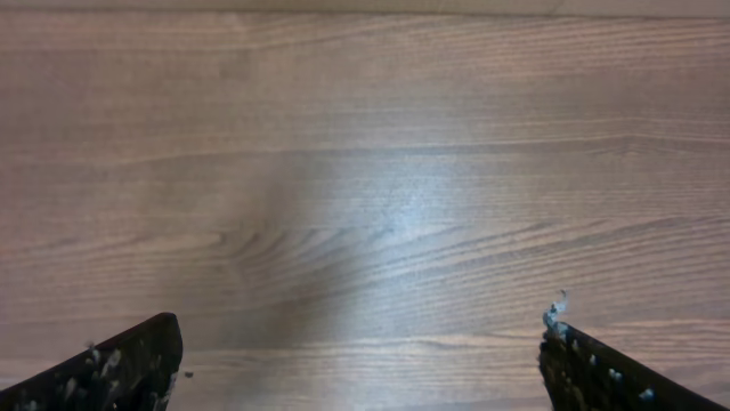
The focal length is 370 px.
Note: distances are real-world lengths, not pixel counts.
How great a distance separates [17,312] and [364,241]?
1.183ft

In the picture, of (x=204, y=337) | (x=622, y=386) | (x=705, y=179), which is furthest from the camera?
(x=705, y=179)

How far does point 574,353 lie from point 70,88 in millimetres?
515

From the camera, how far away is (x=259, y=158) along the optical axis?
411 mm

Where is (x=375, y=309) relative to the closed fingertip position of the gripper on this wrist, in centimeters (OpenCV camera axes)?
(1.1, 7.9, 30.9)

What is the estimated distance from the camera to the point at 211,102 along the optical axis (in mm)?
413

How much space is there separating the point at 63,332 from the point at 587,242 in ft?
1.900

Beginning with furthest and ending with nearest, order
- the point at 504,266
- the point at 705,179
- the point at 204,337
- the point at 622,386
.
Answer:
the point at 705,179 → the point at 504,266 → the point at 204,337 → the point at 622,386

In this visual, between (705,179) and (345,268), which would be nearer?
(345,268)

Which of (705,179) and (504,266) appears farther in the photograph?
(705,179)

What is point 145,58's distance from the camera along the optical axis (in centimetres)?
41.1

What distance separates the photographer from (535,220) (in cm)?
43.0

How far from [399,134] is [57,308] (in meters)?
0.405

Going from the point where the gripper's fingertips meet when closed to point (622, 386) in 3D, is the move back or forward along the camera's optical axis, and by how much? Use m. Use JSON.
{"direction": "back", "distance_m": 0.028}

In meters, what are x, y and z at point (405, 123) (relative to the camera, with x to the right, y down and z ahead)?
(0.045, -0.096, 0.429)

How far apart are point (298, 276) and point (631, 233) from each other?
0.394 m

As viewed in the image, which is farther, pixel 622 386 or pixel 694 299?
pixel 694 299

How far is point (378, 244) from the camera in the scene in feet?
1.351

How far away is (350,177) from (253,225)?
0.388ft

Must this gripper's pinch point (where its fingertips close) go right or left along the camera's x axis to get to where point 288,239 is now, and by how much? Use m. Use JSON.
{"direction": "left", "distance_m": 0.084}

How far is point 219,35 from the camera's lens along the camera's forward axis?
0.421 m

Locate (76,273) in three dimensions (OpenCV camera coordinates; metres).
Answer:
(-0.301, 0.069, 0.381)

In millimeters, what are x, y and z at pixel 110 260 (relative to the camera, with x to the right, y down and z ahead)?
(-269, 57, 386)

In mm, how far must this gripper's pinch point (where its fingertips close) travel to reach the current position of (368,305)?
317

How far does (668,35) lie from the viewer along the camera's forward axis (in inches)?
18.53

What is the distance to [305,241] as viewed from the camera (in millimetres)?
405

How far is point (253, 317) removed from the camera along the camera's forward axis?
39.2cm
